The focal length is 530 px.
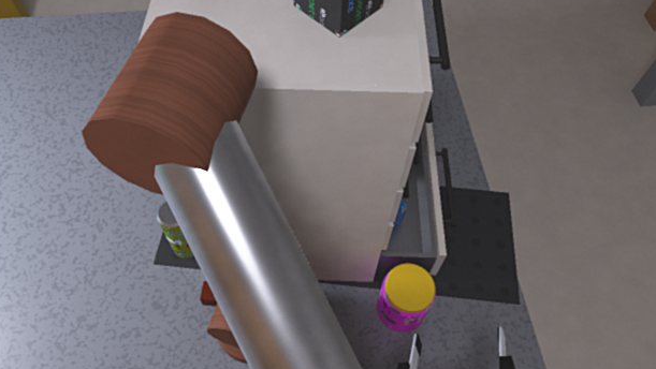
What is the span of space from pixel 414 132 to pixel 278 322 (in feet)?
0.973

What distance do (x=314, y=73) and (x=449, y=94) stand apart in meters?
0.723

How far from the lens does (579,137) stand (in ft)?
6.686

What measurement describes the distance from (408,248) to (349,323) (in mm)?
175

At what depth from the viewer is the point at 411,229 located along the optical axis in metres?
0.989

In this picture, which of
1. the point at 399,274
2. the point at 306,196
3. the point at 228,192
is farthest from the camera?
the point at 399,274

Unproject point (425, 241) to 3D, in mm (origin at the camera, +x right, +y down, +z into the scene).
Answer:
(173, 102, 943)

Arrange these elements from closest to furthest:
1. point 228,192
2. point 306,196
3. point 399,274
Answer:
point 228,192 → point 306,196 → point 399,274

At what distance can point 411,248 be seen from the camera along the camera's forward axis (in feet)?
3.179

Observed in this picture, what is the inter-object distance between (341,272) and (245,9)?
0.502 meters

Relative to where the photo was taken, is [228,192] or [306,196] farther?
[306,196]

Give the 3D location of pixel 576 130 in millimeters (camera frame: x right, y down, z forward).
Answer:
(960, -210, 2056)

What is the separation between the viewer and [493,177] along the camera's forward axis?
76.13 inches

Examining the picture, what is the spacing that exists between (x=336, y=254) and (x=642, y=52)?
2084mm

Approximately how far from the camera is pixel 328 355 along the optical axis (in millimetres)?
376

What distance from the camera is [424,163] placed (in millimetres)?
981

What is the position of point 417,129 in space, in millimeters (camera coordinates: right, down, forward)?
(98, -61, 580)

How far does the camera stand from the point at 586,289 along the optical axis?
1.723 meters

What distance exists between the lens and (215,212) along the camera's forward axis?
36.8cm

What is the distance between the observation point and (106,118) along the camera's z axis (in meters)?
0.340

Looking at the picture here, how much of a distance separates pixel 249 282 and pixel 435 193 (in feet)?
2.015
